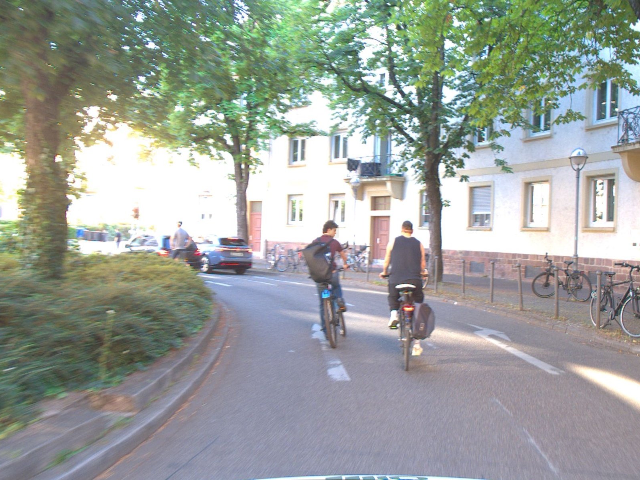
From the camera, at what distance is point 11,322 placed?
5789mm

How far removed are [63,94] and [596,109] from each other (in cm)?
1570

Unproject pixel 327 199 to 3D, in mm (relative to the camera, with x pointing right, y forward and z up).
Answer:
(355, 32770, 1967)

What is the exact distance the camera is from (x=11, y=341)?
5.49 m

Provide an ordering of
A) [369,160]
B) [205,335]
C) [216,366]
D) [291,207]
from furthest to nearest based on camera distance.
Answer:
[291,207] → [369,160] → [205,335] → [216,366]

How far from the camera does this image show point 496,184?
24.1 m

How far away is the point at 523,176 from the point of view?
74.7 feet

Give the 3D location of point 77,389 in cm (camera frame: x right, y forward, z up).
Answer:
(-199, 540, -117)

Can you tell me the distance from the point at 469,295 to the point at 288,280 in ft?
23.8

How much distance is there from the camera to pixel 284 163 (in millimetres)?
34941

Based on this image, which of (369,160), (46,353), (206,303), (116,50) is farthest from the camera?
(369,160)

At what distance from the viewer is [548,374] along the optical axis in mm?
7370

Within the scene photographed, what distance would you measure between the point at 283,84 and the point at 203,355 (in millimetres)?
6741

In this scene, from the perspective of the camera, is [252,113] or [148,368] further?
[252,113]

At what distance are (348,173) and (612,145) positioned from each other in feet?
48.1

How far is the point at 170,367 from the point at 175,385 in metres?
0.25

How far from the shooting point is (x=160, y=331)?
6.66m

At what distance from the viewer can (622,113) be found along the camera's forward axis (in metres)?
18.5

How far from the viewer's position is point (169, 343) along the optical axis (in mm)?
6900

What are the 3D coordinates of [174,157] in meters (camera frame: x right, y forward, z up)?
(-7.44, 33.28, 4.01)

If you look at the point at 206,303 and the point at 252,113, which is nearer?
the point at 206,303

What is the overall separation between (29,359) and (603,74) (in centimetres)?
1104
